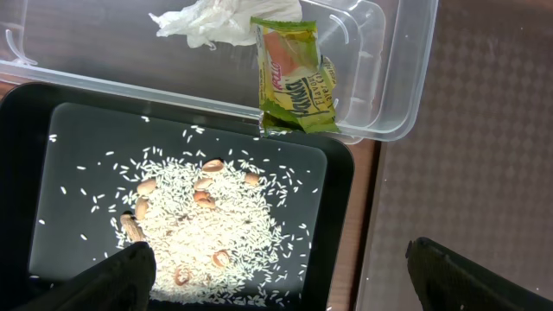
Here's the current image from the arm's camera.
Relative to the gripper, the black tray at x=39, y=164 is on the left.
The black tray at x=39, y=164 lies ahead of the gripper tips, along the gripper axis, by 13.4 centimetres.
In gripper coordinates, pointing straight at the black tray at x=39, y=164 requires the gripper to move down.
